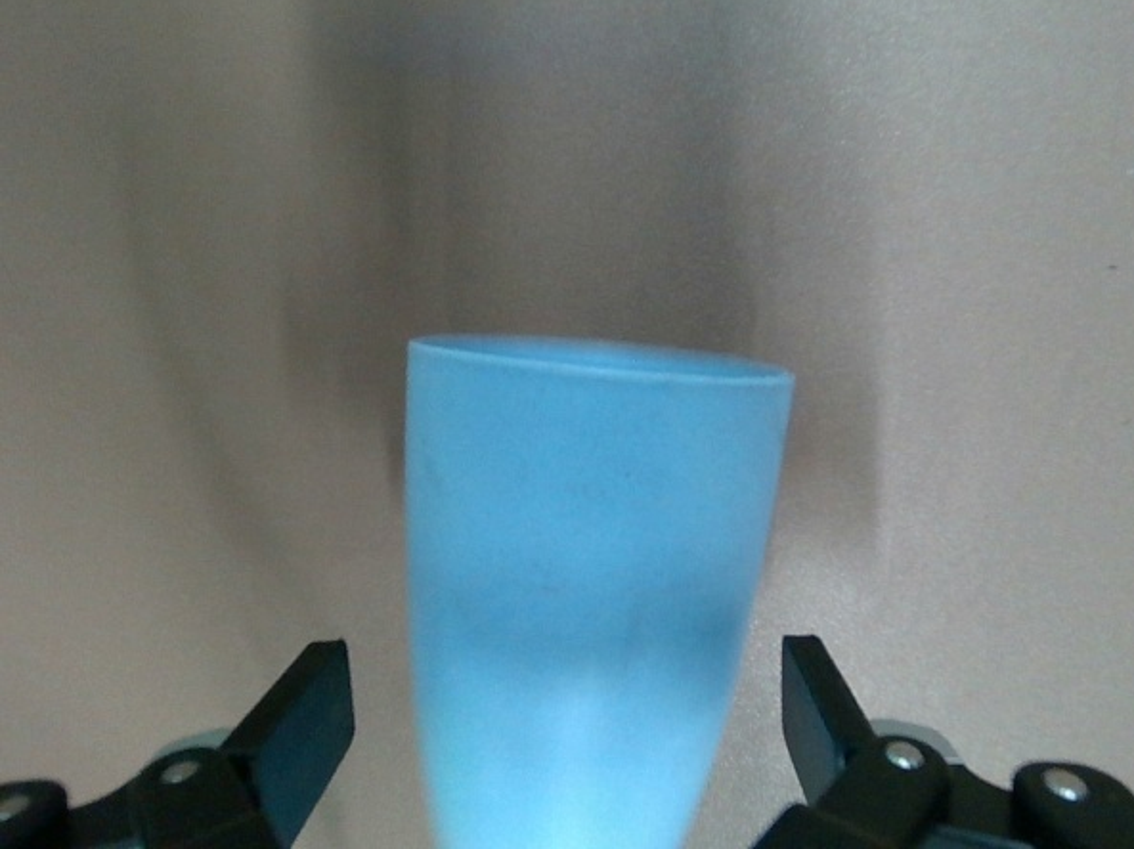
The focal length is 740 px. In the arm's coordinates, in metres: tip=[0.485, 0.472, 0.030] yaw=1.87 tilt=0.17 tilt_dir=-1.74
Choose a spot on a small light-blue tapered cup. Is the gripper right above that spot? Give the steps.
Small light-blue tapered cup: pixel (591, 589)
Where the gripper would land: (568, 662)
Offset right in the image ~ 0.011 m
Offset up in the image ~ 0.027 m
Image right, in the arm's axes = (cos(yaw), sin(yaw)) = (cos(1.87), sin(1.87)) = (-0.295, 0.956)
Image up, in the arm's axes = (-sin(yaw), cos(yaw)) = (-0.956, -0.295)
Move = offset right * image right + offset up * image up = 0.011 * (-0.295, 0.956) + 0.027 * (-0.956, -0.295) = (-0.029, 0.003) m
New position = tip + move = (0.485, 0.472) + (-0.029, 0.003) = (0.456, 0.475) m
Length of the move = sqrt((-0.029)**2 + 0.003**2) = 0.029 m
Lined up (within 0.02 m)? 0.029 >= 0.02, so no
